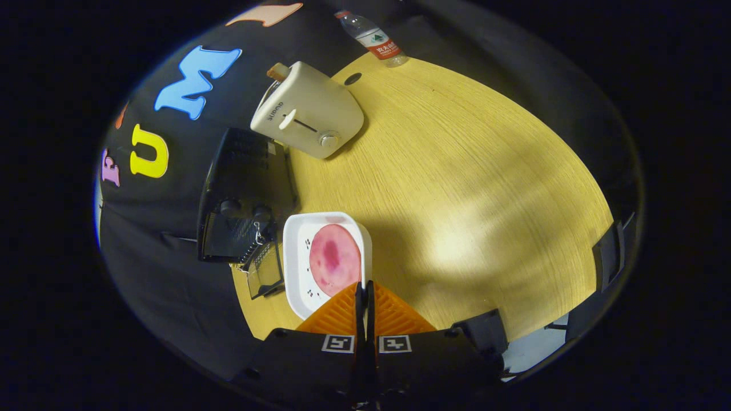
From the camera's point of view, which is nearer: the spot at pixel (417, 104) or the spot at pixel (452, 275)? The spot at pixel (452, 275).
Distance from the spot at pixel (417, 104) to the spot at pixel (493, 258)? 29.4 centimetres.
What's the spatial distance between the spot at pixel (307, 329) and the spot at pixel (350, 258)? 9.3 centimetres.
